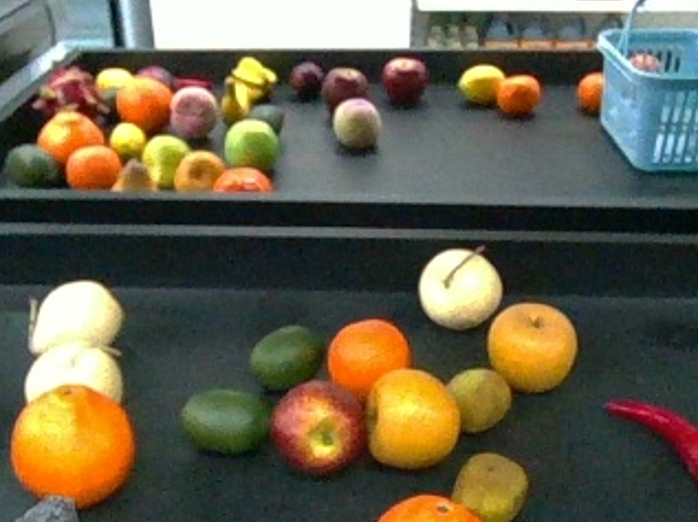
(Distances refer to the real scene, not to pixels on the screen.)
Query: Pixel (133, 168) to pixel (672, 53), how far?
Result: Best guess: 101 cm.
Query: Camera-to-pixel (672, 53) range?
Result: Pixel (672, 53) sits about 166 cm away.
Query: i need the depth for pixel (133, 168)
Result: 134 cm or so.
